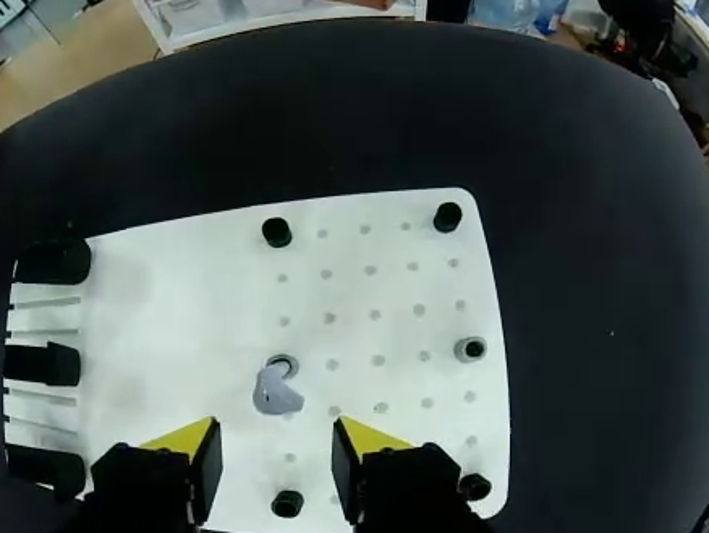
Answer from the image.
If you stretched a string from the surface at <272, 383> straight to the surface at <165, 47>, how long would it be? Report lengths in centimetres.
167.7cm.
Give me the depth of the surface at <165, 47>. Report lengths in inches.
45.4in.
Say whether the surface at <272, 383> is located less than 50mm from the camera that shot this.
No.
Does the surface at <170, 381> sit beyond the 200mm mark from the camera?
No.
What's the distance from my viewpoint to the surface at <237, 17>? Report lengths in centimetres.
114.2cm.
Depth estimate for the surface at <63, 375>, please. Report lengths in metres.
0.114m.
